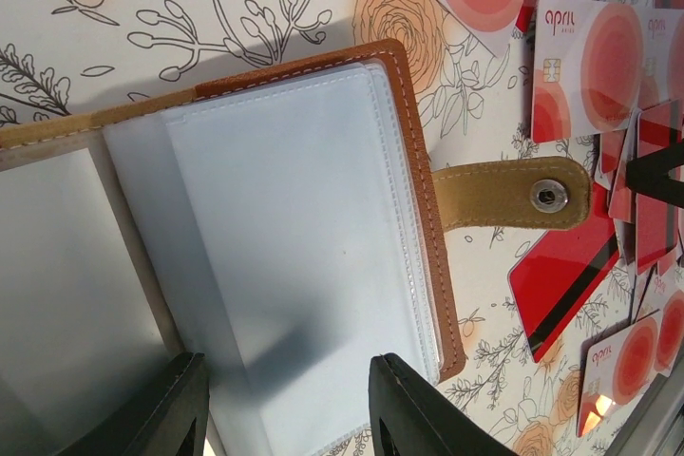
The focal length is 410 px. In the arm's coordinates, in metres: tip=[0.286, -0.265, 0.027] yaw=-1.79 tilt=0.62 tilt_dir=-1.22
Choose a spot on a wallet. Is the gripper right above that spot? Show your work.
Wallet: at (212, 218)
Spot straight below the gripper: (290, 375)
Gap right in the image ≈ -0.017 m
Gap up in the image ≈ 0.037 m
Image right, in the arm's axes = (cos(yaw), sin(yaw)) = (cos(-1.79), sin(-1.79)) = (-0.217, -0.976)
Image up, in the arm's axes = (-sin(yaw), cos(yaw)) = (0.976, -0.217)
Move = gap right × image right + gap up × image up = -0.017 × (-0.217, -0.976) + 0.037 × (0.976, -0.217) = (0.040, 0.009) m
New position = tip + move = (0.286, -0.265) + (0.040, 0.009) = (0.326, -0.256) m
Distance to move = √(0.040² + 0.009²) = 0.041 m
Lined up (within 0.02 m)? 0.041 ≥ 0.02, so no
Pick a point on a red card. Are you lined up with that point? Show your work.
Red card: at (559, 273)
Spot straight below the gripper: (290, 375)
Gap right in the image ≈ 0.158 m
Gap up in the image ≈ -0.001 m
Image right, in the arm's axes = (cos(yaw), sin(yaw)) = (cos(-1.79), sin(-1.79)) = (-0.217, -0.976)
Image up, in the arm's axes = (-sin(yaw), cos(yaw)) = (0.976, -0.217)
Move = gap right × image right + gap up × image up = 0.158 × (-0.217, -0.976) + (-0.001) × (0.976, -0.217) = (-0.035, -0.154) m
New position = tip + move = (0.286, -0.265) + (-0.035, -0.154) = (0.251, -0.419) m
Distance to move = √((-0.035)² + (-0.154)²) = 0.158 m
Lined up (within 0.02 m)? 0.158 ≥ 0.02, so no
